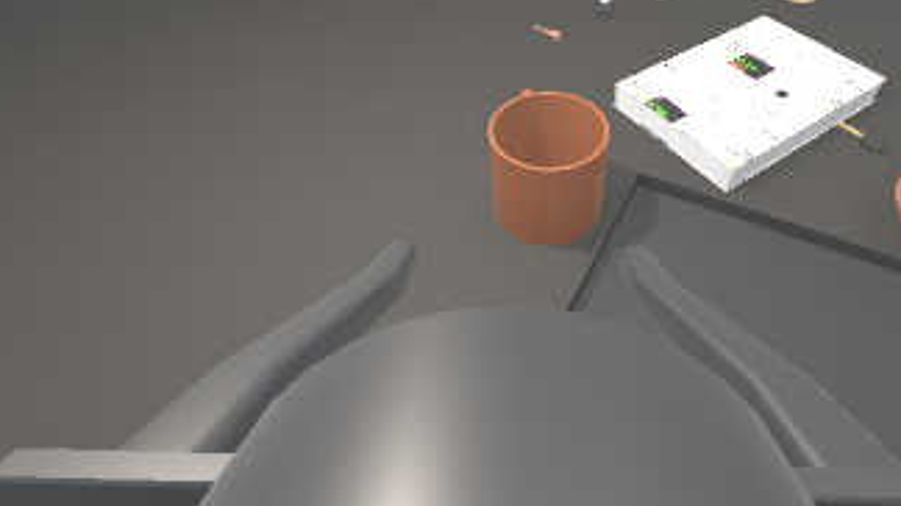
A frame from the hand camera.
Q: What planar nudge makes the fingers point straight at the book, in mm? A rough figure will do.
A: About 213 mm to the right and 10 mm up.
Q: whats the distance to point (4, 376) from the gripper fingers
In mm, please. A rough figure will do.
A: My estimate: 428 mm.
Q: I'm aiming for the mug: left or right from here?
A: Going by the photo, right.
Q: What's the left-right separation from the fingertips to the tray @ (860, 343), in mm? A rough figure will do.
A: For the tray @ (860, 343): 236 mm to the right.
